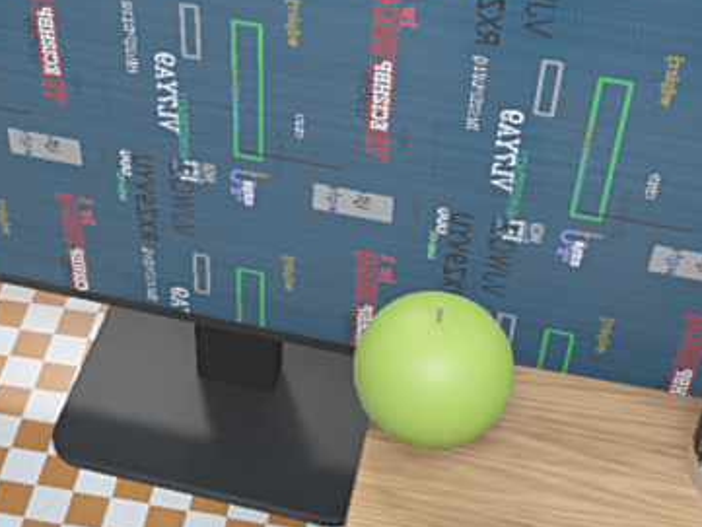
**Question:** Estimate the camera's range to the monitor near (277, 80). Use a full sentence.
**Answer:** The range from the camera to the monitor near (277, 80) is 77.5 cm.

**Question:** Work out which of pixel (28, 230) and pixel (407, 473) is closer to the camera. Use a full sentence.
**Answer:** In the comparison between pixel (28, 230) and pixel (407, 473), the closer to the camera is pixel (407, 473).

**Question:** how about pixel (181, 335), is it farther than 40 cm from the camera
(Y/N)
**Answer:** Y

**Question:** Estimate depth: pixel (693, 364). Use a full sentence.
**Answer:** Along the camera's viewing axis, pixel (693, 364) is 86.0 cm out.

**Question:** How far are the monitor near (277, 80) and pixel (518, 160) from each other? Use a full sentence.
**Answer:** Pixel (518, 160) lies at a distance from the monitor near (277, 80) of about 13.6 cm.

